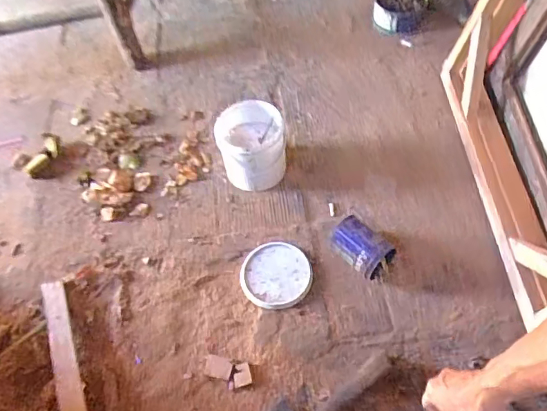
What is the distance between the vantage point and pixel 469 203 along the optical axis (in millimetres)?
1291

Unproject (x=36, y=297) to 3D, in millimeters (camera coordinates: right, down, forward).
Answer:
(-617, 241, 1245)

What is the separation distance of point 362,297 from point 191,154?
0.648m

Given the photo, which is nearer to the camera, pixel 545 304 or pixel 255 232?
pixel 545 304

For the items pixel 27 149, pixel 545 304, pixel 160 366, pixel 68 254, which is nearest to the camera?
pixel 545 304

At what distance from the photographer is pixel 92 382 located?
3.686 ft

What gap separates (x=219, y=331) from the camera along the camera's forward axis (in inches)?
46.94

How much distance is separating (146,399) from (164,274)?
1.012ft

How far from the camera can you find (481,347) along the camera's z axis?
3.633ft

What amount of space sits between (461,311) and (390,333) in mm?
175

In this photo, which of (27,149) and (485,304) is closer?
(485,304)

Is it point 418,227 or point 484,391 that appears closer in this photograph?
point 484,391

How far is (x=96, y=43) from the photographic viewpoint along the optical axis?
1.639 metres

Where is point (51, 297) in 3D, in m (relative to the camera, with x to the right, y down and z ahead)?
(-0.556, 0.231, 1.193)

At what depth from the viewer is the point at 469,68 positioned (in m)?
1.369

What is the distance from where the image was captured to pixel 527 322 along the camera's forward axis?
1034 mm

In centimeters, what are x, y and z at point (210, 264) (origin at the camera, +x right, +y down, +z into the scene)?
(-16.5, 15.6, 126.0)

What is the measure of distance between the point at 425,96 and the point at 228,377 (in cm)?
100.5

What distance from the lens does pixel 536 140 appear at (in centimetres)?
122.4

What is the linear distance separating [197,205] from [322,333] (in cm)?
49.3

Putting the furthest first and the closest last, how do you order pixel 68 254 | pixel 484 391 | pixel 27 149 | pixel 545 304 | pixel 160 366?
pixel 27 149
pixel 68 254
pixel 160 366
pixel 545 304
pixel 484 391

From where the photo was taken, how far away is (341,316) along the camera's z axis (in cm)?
117.5

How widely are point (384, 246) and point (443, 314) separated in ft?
0.698
